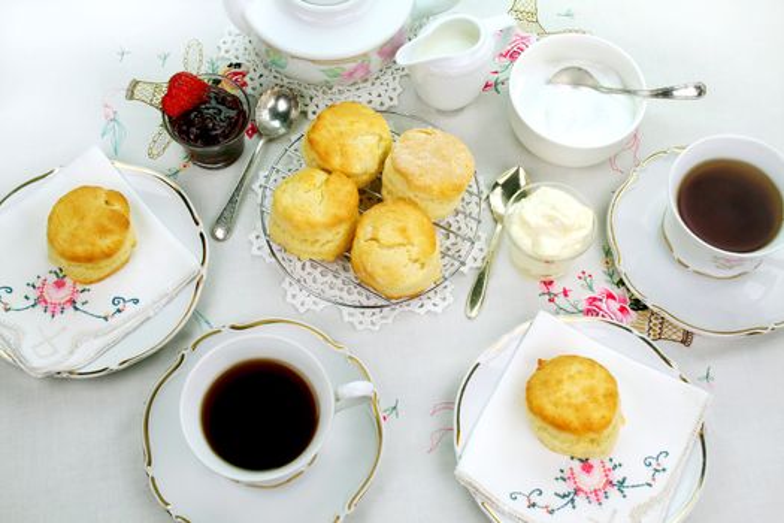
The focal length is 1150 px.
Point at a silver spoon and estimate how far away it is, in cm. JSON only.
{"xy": [657, 93], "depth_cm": 82.9}
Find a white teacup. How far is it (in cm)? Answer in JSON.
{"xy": [263, 353], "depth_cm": 73.4}
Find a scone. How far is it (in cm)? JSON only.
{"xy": [396, 250], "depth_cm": 76.2}
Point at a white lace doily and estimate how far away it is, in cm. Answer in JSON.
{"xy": [339, 272], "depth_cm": 80.9}
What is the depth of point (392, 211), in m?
0.773
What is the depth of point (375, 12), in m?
0.813
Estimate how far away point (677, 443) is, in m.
0.748
